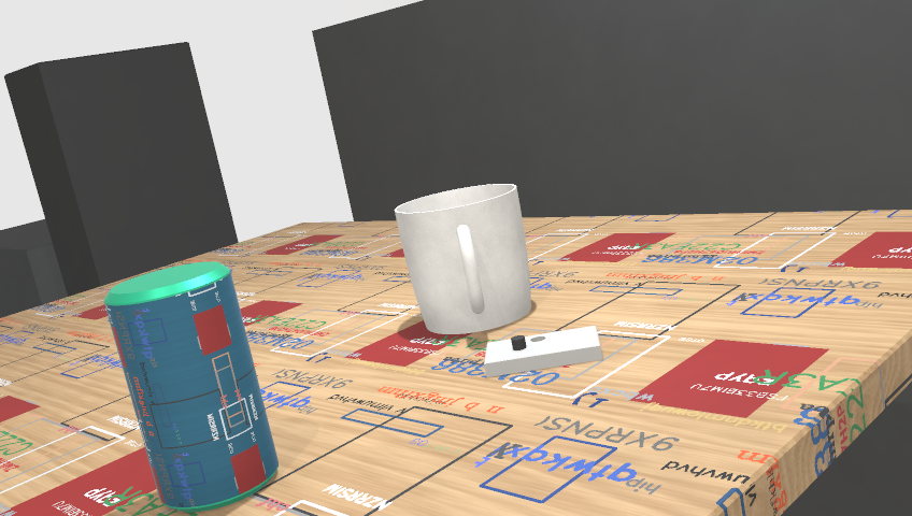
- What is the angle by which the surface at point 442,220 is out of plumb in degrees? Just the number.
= 0
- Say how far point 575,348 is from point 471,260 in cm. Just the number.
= 10.7
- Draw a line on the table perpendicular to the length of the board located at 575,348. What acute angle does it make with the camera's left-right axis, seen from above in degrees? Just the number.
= 83
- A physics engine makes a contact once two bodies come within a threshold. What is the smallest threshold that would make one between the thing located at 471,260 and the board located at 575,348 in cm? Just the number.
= 3.7
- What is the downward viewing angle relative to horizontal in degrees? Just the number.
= 12
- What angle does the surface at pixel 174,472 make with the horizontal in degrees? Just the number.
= 90
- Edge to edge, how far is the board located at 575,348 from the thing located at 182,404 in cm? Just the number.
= 14.9
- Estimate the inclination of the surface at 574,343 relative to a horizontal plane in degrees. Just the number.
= 1
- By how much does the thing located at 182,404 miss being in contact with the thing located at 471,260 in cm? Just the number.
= 19.1
